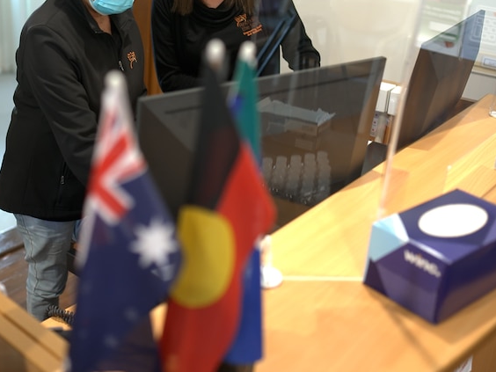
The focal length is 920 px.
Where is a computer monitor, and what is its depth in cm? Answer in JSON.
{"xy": [288, 124], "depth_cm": 193.5}
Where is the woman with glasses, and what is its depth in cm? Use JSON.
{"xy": [69, 86], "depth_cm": 204.7}
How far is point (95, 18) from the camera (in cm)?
219.9
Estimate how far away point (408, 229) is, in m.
1.700
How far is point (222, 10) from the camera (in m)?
2.479
